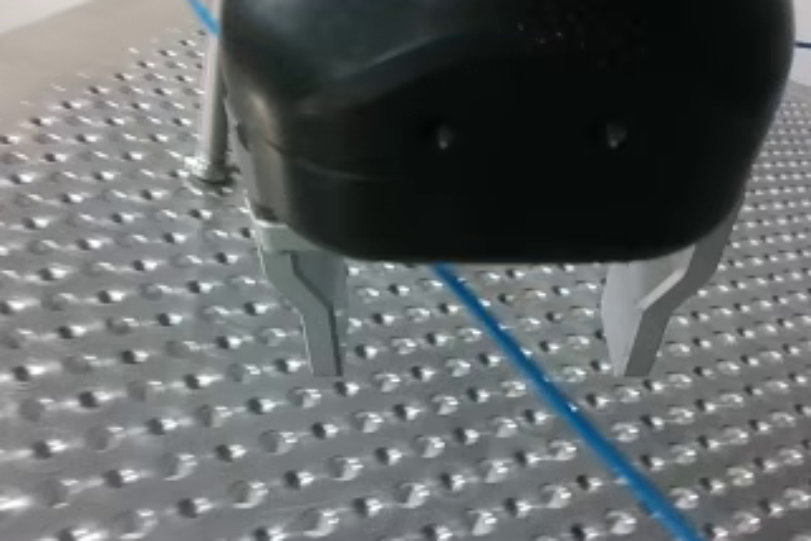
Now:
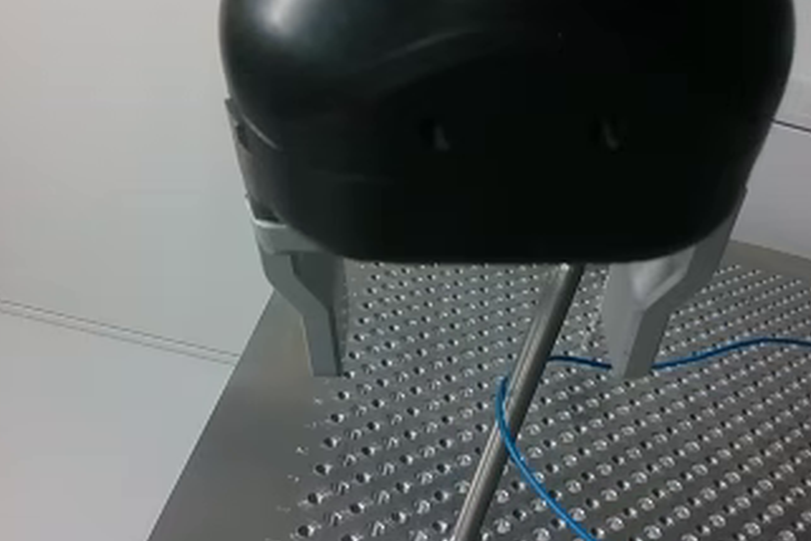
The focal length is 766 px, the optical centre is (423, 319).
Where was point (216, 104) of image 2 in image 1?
out of view
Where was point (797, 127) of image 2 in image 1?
out of view
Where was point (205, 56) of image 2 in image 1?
out of view
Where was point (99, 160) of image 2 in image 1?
out of view
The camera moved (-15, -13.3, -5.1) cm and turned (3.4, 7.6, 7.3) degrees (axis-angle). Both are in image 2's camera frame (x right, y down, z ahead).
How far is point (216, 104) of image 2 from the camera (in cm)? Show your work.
Same point in image 1: out of view, so can't triangulate
Depth by eye: about 120.6 cm
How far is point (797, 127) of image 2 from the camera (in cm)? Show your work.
Same point in image 1: out of view, so can't triangulate
Depth by eye: about 115.0 cm
